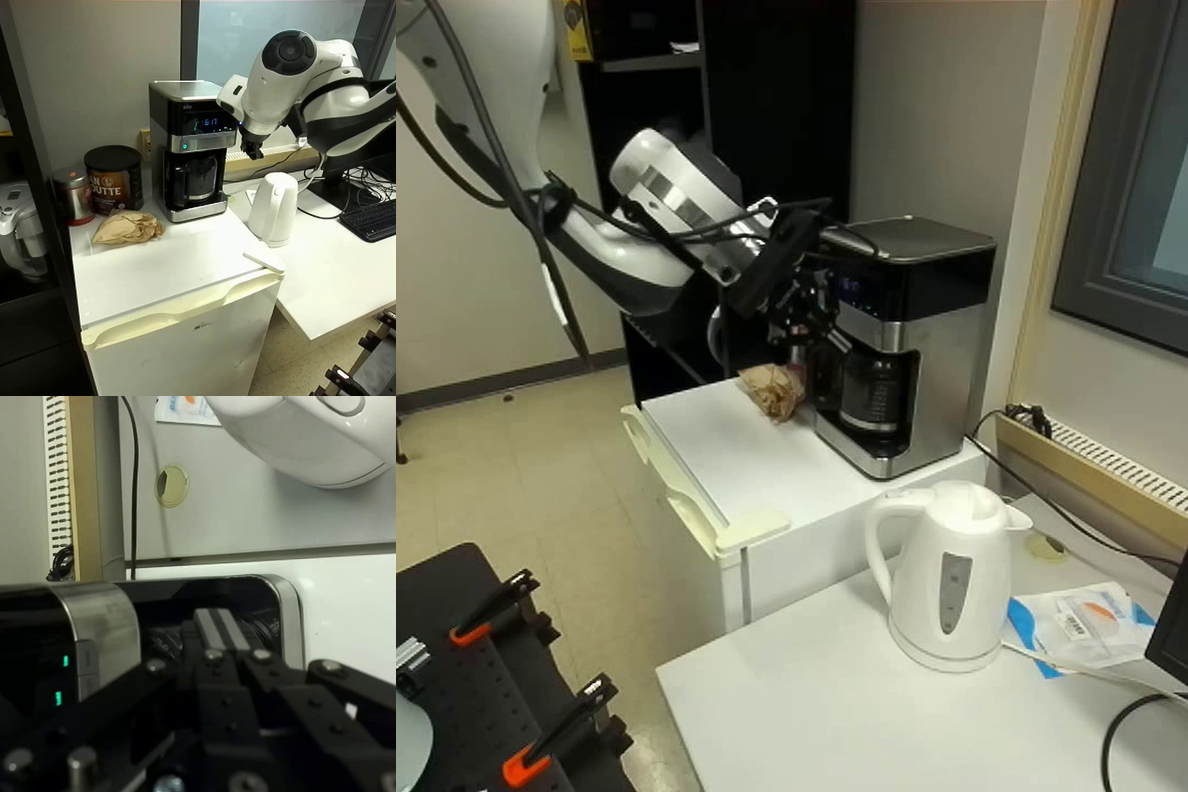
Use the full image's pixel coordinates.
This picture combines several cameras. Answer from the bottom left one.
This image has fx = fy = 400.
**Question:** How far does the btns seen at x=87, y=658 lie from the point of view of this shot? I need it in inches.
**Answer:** 7.3 in

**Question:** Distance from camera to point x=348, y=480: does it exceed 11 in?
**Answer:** yes

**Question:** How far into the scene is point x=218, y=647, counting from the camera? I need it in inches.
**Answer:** 5.5 in

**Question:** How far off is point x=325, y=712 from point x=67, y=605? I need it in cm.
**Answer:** 13.0 cm

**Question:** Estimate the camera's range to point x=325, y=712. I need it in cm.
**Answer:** 10.1 cm

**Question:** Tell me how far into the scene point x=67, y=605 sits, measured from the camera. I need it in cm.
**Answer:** 18.9 cm

